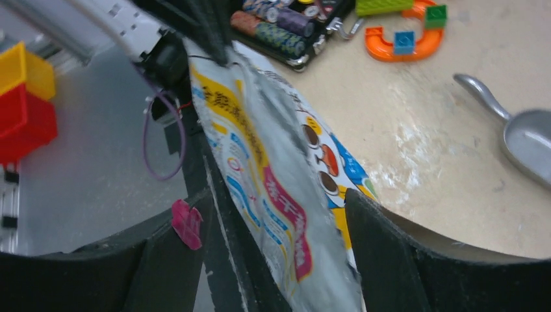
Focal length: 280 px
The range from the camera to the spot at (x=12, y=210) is 0.613 meters.
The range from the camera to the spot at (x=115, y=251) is 0.066 meters.
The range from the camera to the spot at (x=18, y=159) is 0.662 meters.
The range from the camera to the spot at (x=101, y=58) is 0.710 meters.
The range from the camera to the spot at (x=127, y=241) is 0.076 meters.
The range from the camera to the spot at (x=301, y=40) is 0.508 meters.
